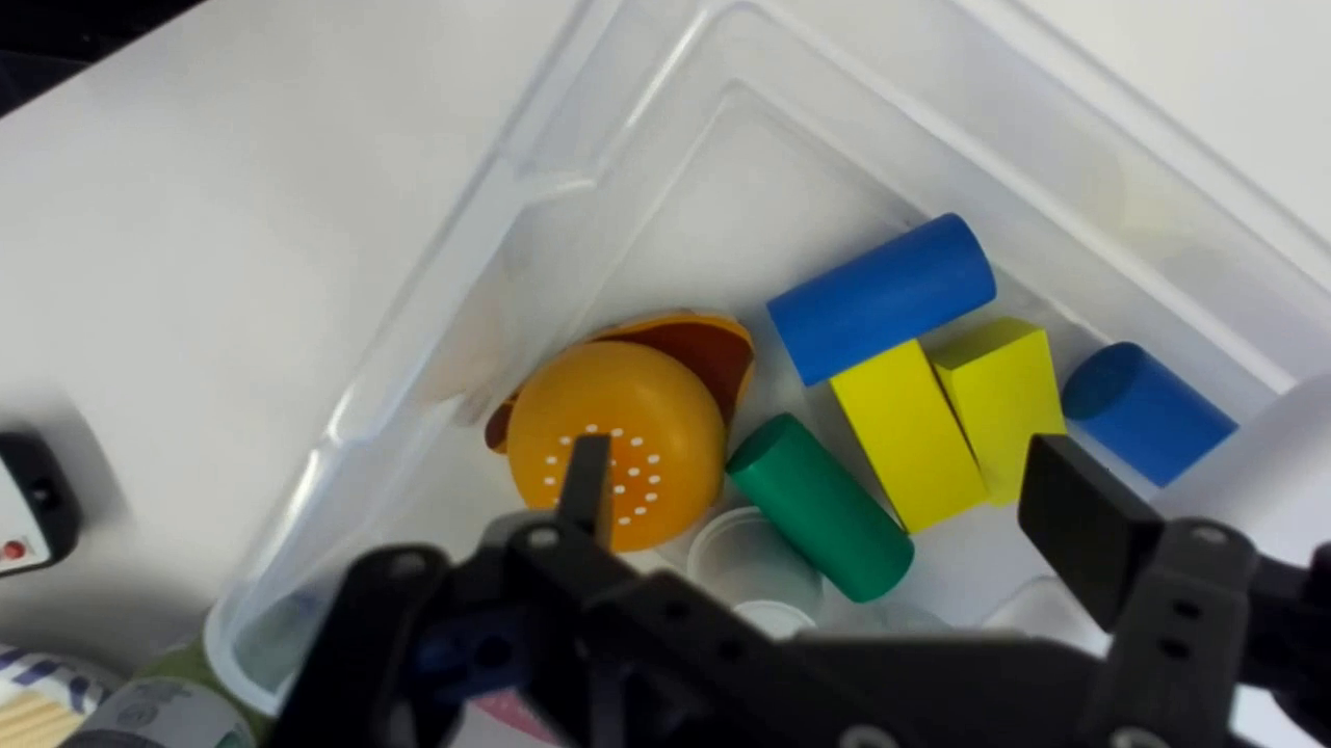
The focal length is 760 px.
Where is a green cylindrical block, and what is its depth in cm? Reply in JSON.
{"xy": [820, 509], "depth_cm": 23.6}
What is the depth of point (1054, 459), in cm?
14.5
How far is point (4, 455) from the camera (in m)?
0.258
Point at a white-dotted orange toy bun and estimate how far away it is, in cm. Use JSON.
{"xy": [625, 415], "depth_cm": 22.7}
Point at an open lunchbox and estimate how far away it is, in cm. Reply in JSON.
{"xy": [468, 244], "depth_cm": 13.9}
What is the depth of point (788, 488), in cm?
23.5
